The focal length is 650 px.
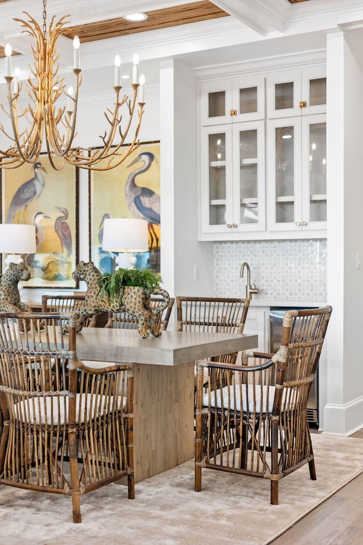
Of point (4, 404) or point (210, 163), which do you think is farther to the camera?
point (210, 163)

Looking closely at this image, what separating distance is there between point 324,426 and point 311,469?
1.16m

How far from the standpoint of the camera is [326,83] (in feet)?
15.0

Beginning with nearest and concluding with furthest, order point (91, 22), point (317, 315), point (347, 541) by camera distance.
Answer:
point (347, 541), point (317, 315), point (91, 22)

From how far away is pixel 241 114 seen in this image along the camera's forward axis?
4988 mm

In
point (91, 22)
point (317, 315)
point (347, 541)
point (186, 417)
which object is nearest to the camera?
point (347, 541)

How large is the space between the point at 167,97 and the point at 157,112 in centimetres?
77

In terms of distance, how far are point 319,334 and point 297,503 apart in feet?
2.54

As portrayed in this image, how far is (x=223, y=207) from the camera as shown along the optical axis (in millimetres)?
5113

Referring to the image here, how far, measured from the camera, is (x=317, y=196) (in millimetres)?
4719

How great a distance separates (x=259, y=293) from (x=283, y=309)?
1.93ft

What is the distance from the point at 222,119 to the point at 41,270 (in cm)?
229

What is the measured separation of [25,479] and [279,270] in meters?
2.91

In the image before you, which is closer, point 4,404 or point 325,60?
point 4,404

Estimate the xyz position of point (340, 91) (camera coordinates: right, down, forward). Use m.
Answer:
(1.05, -1.20, 4.28)

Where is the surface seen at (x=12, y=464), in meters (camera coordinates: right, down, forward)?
(-0.72, 0.82, 2.78)

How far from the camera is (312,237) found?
15.6 ft

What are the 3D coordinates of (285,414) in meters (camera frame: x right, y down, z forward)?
(0.47, 0.64, 2.91)

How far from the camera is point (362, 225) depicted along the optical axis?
4672mm

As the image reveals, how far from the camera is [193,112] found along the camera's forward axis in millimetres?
5105

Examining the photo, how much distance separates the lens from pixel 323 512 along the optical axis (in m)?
2.79

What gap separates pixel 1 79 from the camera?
17.7 ft

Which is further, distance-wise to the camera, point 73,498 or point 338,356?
point 338,356
